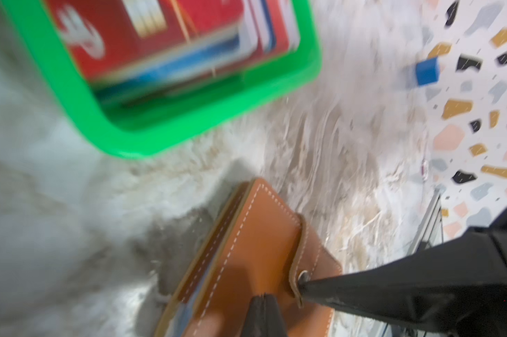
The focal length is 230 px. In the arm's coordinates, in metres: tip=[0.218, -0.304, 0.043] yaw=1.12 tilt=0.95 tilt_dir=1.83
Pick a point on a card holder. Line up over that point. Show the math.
Card holder: at (263, 246)
Going straight down, the gripper lands at: (220, 295)
Gap right in the image ~ 0.009 m
Gap up in the image ~ 0.022 m
Image right, in the arm's axes = (cos(yaw), sin(yaw)) = (cos(1.12), sin(1.12)) = (0.436, 0.900)
Image up, in the arm's axes = (-sin(yaw), cos(yaw)) = (-0.900, 0.436)
Move = gap right * image right + gap up * image up = 0.009 * (0.436, 0.900) + 0.022 * (-0.900, 0.436) = (-0.016, 0.018) m
New position = tip + move = (0.218, -0.304) + (-0.016, 0.018) = (0.202, -0.286) m
Length of the move = sqrt((-0.016)**2 + 0.018**2) = 0.024 m
Lined up before moving (within 0.02 m)? 0.024 >= 0.02, so no
